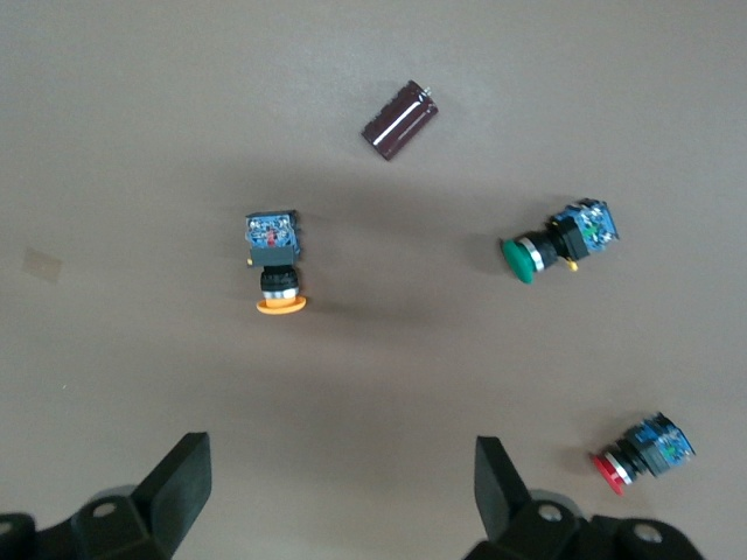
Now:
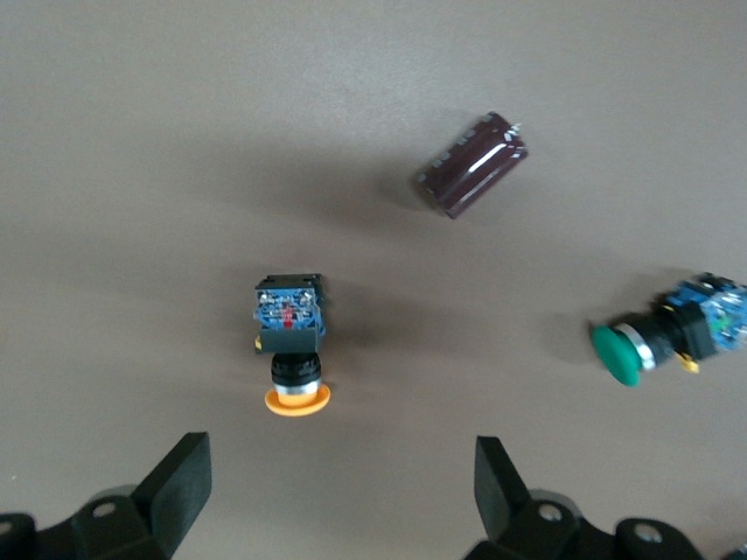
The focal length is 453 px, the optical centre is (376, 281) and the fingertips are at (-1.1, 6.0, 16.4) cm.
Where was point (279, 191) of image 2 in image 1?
[260, 147]
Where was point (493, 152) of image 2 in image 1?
[410, 109]
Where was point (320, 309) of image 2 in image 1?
[294, 233]
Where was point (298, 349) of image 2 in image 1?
[279, 262]
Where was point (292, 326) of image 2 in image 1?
[274, 244]
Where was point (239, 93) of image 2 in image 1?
[229, 75]
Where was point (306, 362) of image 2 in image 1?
[286, 273]
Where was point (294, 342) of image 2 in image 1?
[276, 257]
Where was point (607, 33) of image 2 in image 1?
[493, 20]
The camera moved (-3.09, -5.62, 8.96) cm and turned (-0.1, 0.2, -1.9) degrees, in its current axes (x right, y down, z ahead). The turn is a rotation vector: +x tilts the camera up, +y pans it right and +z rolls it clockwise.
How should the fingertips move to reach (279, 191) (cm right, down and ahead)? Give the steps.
Same point in image 1: (260, 147)
Lens distortion: small
Without the rotation = (260, 147) rotated by (0.1, -0.2, 1.9) degrees = (263, 142)
Parallax in y = 142 - 191 = -49 px
Pixels from centre = 142 - 281 = -139 px
Depth = (focal length × move down - pixels from centre × move ahead) / parallax = (453 × (-5.62) - (-139) × 8.96) / (-49) = (-2545.86 - (-1245.44)) / (-49) = -1300.42 / (-49) = 26.5 cm
Right of the camera = (x - centre x) × depth / focal length = (279 - 376) × 26.5 / 453 = -5.7 cm
Down from the camera = (y - centre y) × depth / focal length = (191 - 281) × 26.5 / 453 = -5.3 cm
From the fingertips = (right, down, depth) - fingertips = (-5.7, -5.3, 26.5) - (-1.1, 6.0, 16.4) = (-4.6, -11.3, 10.1) cm
Is that point where the fingertips would close? no
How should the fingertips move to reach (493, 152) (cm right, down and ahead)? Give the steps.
Same point in image 1: (410, 109)
Lens distortion: small
Without the rotation = (410, 109) rotated by (0.1, -0.2, 1.9) degrees = (414, 109)
Parallax in x = 414 - 493 = -79 px
Pixels from centre = 414 - 376 = 38 px
Depth = (focal length × move right - pixels from centre × move ahead) / parallax = (453 × (-3.09) - 38 × 8.96) / (-79) = (-1399.77 - 340.48) / (-79) = -1740.25 / (-79) = 22.0 cm
Right of the camera = (x - centre x) × depth / focal length = (493 - 376) × 22.0 / 453 = 5.7 cm
Down from the camera = (y - centre y) × depth / focal length = (152 - 281) × 22.0 / 453 = -6.3 cm
From the fingertips = (right, down, depth) - fingertips = (5.7, -6.3, 22.0) - (-1.1, 6.0, 16.4) = (6.8, -12.3, 5.6) cm
Is that point where the fingertips would close? no
